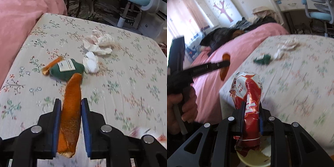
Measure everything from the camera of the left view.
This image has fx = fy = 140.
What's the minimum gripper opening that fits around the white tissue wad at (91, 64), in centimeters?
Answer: 3.6cm
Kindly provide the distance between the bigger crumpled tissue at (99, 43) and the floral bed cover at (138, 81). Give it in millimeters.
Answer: 143mm
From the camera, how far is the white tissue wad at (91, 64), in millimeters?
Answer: 302mm
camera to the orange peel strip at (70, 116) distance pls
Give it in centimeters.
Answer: 10.4cm
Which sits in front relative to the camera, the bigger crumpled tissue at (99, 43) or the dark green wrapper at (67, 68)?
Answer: the dark green wrapper
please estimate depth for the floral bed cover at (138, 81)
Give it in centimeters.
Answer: 32.0cm
